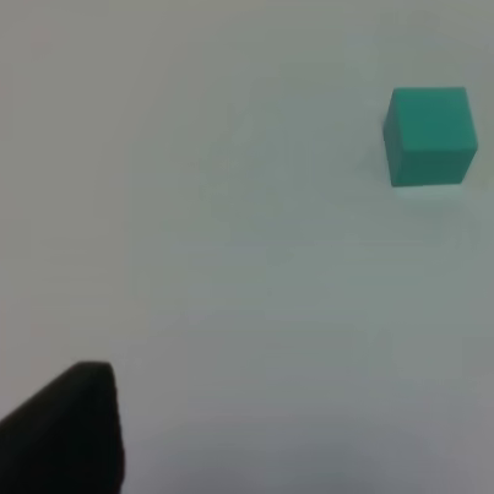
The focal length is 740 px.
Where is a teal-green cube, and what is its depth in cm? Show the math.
Location: (430, 135)
Edges: (429, 89), (431, 184)
Apparent size = √((431 − 429)² + (184 − 89)²) = 95 px
Real size ≈ 5.2 cm
Depth = focal length × real size ÷ apparent size = 740 × 5.2 ÷ 95 = 40.5 cm
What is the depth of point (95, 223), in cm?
37.8
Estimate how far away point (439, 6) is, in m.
0.493
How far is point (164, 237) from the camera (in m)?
0.378
